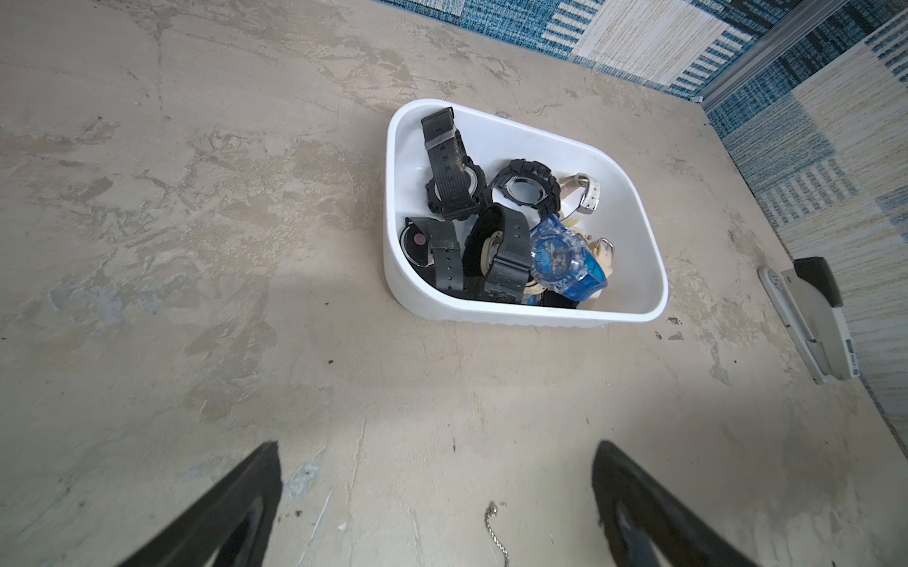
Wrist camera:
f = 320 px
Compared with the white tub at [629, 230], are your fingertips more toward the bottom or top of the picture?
Bottom.
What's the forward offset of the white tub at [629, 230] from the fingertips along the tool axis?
235mm forward.
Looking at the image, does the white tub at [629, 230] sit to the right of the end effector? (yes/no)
yes
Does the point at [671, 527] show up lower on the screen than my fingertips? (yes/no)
Yes.
